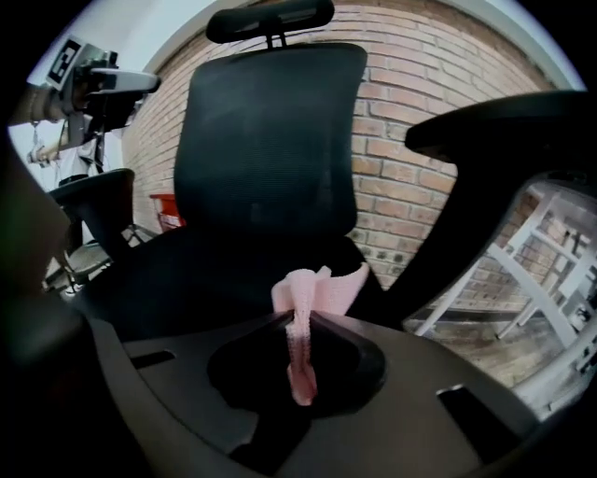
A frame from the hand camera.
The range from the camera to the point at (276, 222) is thirteen inches.
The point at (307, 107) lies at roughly ten inches from the camera.
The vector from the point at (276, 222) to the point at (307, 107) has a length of eleven inches.
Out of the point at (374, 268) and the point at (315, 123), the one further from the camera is the point at (374, 268).
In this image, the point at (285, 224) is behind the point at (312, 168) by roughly two inches.
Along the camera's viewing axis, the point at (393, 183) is fifteen inches out.
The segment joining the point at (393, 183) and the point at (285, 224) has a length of fourteen inches.
